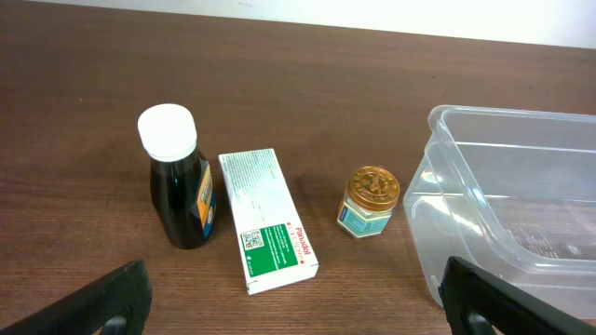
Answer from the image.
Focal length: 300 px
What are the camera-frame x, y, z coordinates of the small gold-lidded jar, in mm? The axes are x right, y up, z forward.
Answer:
(55, -20, 228)
